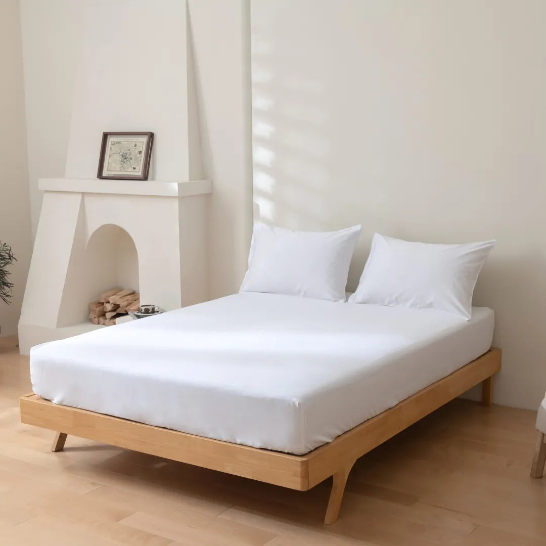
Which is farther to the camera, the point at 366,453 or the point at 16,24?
the point at 16,24

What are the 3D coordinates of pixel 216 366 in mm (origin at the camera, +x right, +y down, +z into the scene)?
(-237, 389, 3277)

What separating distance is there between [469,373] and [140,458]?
1.75 meters

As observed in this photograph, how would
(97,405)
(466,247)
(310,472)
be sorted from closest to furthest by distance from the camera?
(310,472), (97,405), (466,247)

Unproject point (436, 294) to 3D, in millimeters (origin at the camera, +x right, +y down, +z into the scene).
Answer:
(875, 118, 4199)

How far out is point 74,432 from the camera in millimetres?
3490

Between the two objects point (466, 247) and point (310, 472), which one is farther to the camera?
point (466, 247)

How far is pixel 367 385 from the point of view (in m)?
3.20

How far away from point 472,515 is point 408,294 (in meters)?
1.44

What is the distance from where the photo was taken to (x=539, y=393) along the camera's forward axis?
4.43 metres

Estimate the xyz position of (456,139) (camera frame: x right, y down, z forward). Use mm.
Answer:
(1051, -765, 4488)

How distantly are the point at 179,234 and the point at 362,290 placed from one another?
1.43 meters

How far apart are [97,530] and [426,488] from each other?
4.56 feet

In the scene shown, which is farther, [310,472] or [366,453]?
[366,453]

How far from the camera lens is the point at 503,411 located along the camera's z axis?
4.45 meters

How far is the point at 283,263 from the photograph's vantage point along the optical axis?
15.4 feet

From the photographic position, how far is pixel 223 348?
11.7 ft

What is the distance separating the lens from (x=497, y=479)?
3469 millimetres

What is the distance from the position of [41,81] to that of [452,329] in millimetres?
3966

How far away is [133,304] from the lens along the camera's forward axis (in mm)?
5711

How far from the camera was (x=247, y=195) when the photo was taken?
5.33m

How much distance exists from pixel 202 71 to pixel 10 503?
3170 mm

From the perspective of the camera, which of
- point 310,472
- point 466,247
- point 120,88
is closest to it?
point 310,472
